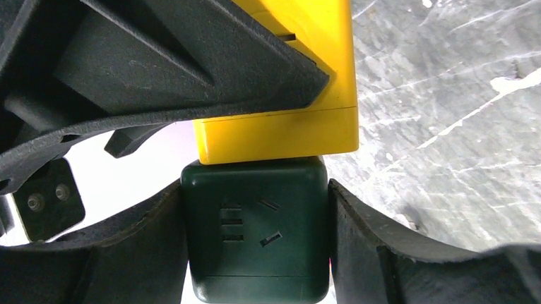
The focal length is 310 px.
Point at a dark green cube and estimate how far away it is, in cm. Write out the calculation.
Pixel: (257, 202)
Edges: (187, 235), (327, 230)
Apparent size = √((327 − 187)² + (235 − 230)²) = 140 px
Physical size ≈ 5.3 cm
Depth = focal length × physical size ÷ apparent size = 310 × 5.3 ÷ 140 = 11.7 cm
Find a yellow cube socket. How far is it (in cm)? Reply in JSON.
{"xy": [300, 8], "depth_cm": 9.9}
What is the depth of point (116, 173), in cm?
65.3
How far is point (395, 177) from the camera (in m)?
0.31
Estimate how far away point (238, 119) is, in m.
0.11
